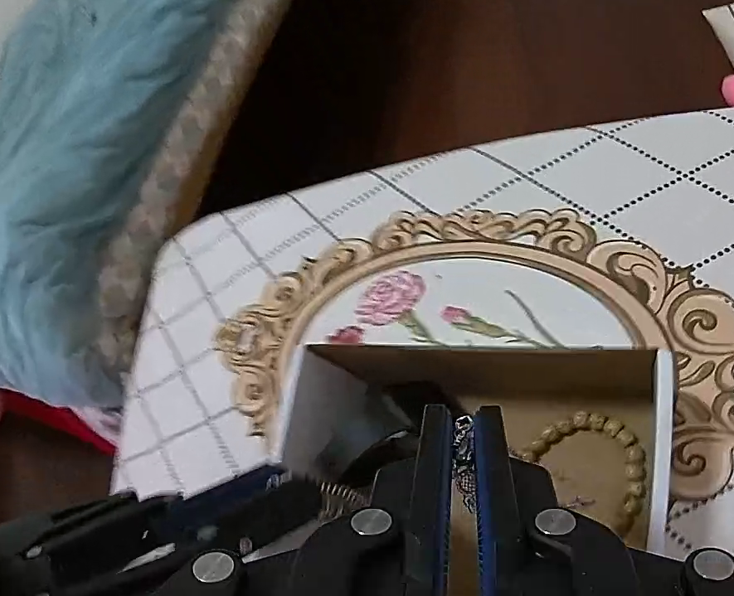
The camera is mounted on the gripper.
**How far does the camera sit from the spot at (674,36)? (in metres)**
0.810 m

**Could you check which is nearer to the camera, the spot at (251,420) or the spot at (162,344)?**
the spot at (251,420)

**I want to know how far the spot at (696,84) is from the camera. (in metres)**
0.746 m

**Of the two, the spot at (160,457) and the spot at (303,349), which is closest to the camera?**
the spot at (303,349)

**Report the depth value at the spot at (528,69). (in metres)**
0.963 m

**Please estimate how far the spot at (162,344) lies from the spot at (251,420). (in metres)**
0.147 m

